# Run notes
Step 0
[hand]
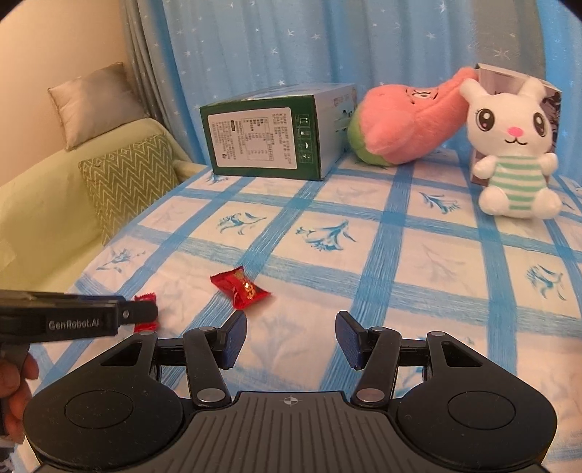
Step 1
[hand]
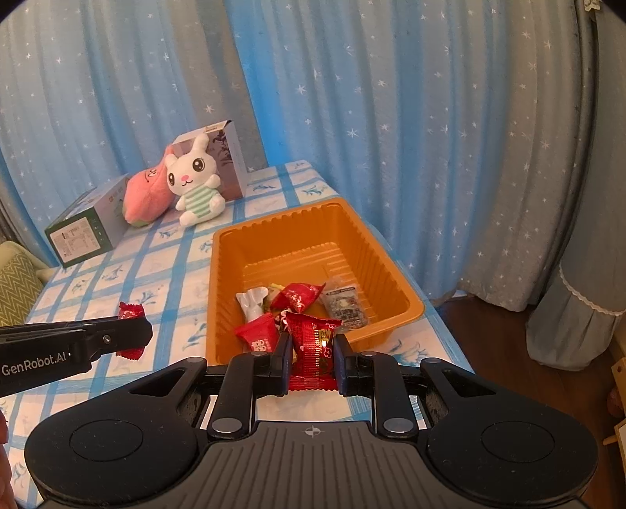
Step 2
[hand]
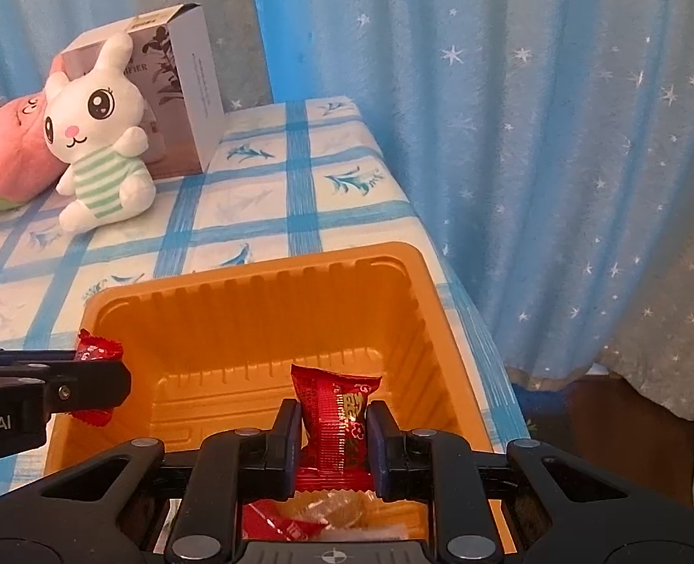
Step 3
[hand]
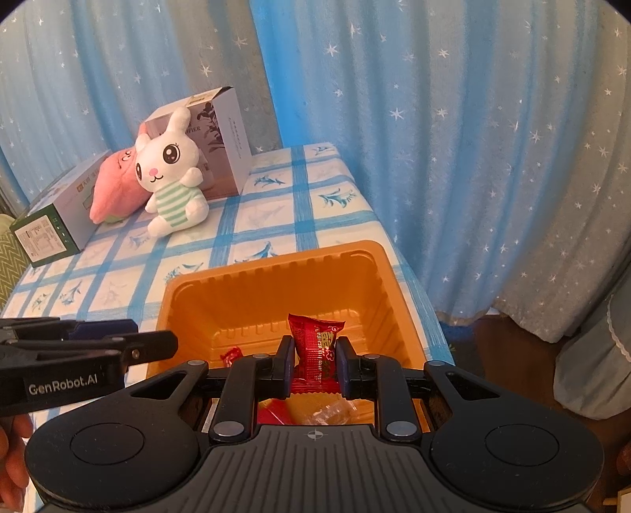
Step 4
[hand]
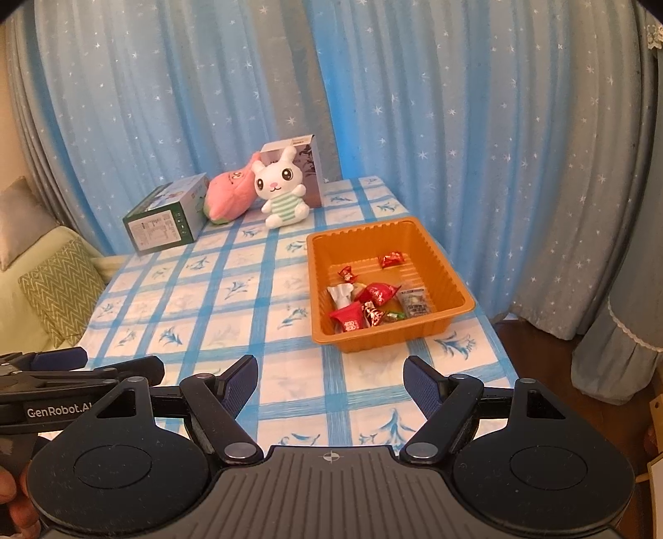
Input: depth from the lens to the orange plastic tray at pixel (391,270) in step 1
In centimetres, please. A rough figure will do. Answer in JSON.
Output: {"estimate_cm": 31}
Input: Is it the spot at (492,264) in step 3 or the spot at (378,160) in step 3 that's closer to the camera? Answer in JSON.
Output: {"estimate": "spot at (378,160) in step 3"}
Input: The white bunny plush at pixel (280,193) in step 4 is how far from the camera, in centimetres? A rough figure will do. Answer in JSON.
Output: {"estimate_cm": 72}
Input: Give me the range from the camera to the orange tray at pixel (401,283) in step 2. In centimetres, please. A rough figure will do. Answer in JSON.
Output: {"estimate_cm": 28}
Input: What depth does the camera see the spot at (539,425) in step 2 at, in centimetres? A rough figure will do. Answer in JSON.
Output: {"estimate_cm": 106}
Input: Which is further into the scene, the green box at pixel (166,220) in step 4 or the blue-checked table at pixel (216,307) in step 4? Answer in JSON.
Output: {"estimate": "green box"}
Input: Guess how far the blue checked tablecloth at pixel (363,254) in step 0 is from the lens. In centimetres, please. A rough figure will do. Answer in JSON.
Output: {"estimate_cm": 25}
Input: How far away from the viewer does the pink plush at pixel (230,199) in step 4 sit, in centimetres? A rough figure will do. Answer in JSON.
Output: {"estimate_cm": 79}
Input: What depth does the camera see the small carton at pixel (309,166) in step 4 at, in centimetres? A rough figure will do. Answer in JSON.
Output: {"estimate_cm": 75}
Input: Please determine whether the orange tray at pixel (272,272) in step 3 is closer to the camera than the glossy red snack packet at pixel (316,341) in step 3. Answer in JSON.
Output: {"estimate": false}
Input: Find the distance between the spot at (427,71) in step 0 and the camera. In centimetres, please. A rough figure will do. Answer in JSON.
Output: {"estimate_cm": 48}
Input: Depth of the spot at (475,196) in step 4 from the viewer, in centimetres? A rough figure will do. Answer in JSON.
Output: {"estimate_cm": 93}
